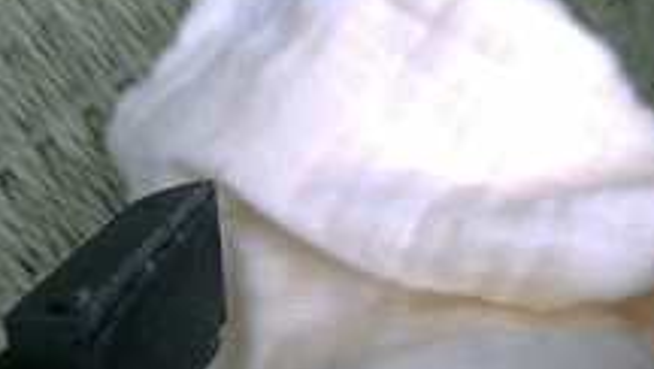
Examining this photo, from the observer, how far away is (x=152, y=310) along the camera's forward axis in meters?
0.079

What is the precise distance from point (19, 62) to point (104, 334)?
0.356 feet

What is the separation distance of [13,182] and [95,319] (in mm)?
99

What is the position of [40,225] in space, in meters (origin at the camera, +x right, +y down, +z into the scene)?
(-0.061, 0.009, 0.153)

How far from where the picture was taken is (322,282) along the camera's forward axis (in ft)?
0.370

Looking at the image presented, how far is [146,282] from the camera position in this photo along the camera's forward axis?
78 mm

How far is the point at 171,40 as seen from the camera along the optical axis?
153 millimetres

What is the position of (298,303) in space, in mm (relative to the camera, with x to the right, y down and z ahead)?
(-4, 20, 113)

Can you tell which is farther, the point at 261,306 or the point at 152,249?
the point at 261,306

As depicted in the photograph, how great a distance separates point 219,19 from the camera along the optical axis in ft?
0.473

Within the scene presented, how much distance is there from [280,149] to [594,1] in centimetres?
8.2

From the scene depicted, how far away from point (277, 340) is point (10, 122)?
0.277ft

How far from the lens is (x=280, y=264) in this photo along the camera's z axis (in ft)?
0.378

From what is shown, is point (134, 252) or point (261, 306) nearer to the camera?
point (134, 252)

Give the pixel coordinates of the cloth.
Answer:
[416,176]

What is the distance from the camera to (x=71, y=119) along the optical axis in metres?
0.155

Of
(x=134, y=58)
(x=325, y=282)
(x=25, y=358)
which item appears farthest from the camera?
(x=134, y=58)

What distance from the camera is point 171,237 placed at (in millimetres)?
85
